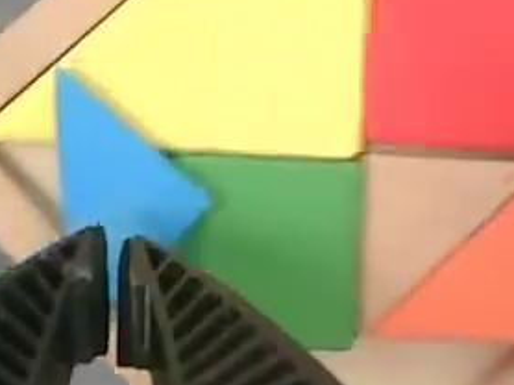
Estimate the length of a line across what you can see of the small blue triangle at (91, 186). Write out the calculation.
True size ≈ 2.0 cm
Endpoints: (63, 218), (138, 133)
Size in the image = √((138 - 63)² + (218 - 133)²) = 113 px
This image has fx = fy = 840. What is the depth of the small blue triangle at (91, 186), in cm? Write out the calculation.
Depth = focal length · true size / size in the image = 840 · 2.0 / 113 = 14.9 cm
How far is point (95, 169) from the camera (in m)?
0.149
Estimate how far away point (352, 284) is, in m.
0.157
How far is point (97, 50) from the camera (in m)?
0.150
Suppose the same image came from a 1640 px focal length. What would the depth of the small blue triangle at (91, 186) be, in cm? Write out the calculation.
Depth = focal length · true size / size in the image = 1640 · 2.0 / 113 = 29.0 cm
